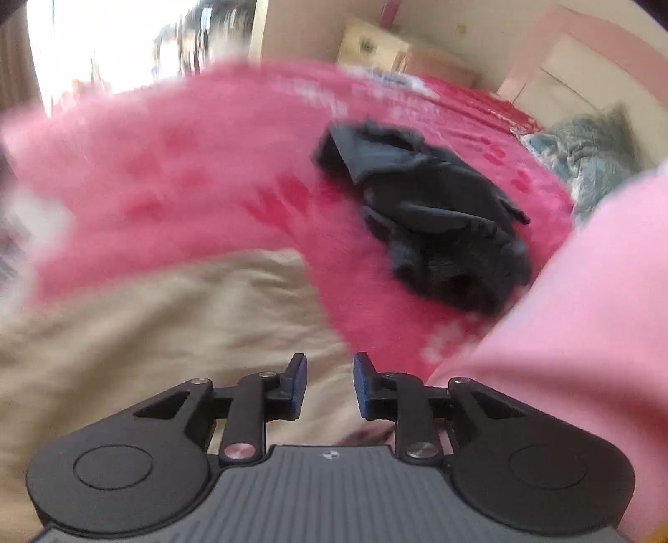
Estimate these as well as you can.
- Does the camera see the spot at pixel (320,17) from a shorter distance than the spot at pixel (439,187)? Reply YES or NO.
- NO
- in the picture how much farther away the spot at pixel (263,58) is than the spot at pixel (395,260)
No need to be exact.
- approx. 959 millimeters
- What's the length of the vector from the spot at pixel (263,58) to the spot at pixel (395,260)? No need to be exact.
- approx. 1527 millimeters
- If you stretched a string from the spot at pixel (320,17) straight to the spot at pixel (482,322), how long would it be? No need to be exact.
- approx. 1578 millimeters
